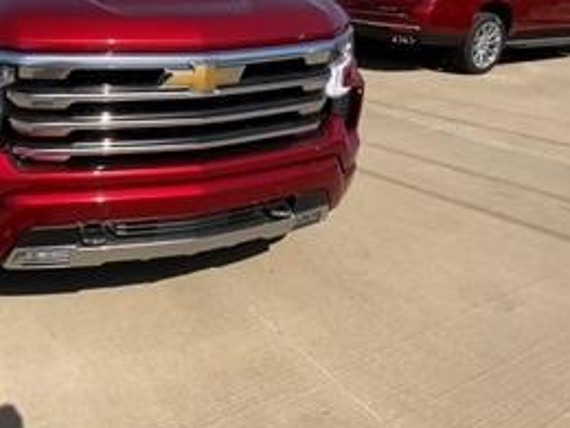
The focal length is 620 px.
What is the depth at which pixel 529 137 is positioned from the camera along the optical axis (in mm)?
6097

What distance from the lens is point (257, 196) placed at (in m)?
2.42

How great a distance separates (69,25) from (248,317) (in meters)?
1.53

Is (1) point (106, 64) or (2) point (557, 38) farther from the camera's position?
(2) point (557, 38)

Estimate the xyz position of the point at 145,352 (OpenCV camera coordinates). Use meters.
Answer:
(-0.57, 0.55, 2.55)

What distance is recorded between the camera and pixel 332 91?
2.71m

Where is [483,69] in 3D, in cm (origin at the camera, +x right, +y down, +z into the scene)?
(251, -195, 884)

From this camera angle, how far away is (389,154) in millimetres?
5252

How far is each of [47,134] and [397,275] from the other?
2046mm

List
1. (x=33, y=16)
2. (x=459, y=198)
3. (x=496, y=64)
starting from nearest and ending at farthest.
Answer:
(x=33, y=16) → (x=459, y=198) → (x=496, y=64)

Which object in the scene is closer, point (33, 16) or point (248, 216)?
point (33, 16)

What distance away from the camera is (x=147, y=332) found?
2.66m

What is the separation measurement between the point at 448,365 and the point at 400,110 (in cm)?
420

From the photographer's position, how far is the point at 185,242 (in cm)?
230

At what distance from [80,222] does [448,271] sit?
83.1 inches

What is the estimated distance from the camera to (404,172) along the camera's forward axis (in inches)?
193

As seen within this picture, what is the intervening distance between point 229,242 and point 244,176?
0.85 feet

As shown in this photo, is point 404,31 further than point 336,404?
Yes

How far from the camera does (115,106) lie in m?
2.05

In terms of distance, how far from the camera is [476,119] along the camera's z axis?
258 inches

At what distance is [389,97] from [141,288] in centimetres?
491

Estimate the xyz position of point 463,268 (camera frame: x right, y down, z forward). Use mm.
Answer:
(861, 247, 3615)

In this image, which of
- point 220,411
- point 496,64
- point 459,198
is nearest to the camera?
point 220,411
